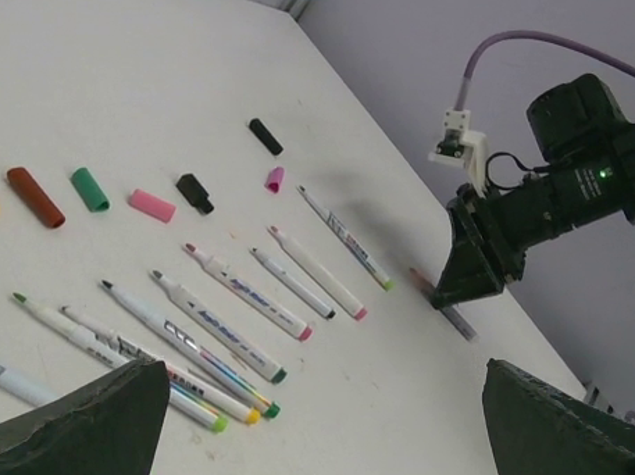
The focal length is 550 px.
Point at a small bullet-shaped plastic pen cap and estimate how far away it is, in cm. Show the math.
Pixel: (35, 196)
Edge pixels: (10, 168), (59, 227)
Size in the image = √((59 − 10)² + (227 − 168)²) = 77 px
Real size ≈ 4.6 cm
Depth = focal length × real size ÷ size in the image = 550 × 4.6 ÷ 77 = 32.9 cm
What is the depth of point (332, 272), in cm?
49.6
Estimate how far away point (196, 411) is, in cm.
31.3
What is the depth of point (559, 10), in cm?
66.2
